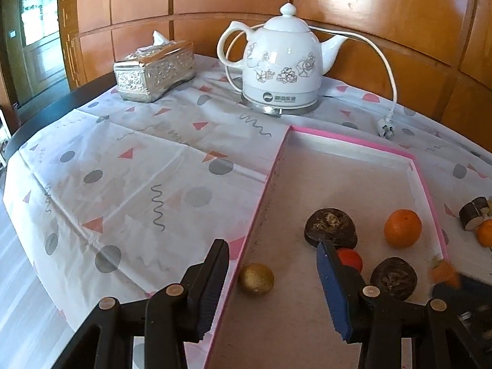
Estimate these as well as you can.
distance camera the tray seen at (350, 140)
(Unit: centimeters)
Close to 30.4 cm.
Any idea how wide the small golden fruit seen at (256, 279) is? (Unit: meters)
0.026 m or so.
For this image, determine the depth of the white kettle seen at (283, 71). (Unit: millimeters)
About 347 mm.
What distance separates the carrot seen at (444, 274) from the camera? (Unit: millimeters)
Roughly 132 mm.
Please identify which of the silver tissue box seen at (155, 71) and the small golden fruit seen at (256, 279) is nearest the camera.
The small golden fruit is closer.
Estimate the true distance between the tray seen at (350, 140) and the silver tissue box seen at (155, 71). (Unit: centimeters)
It's about 39.3 cm.
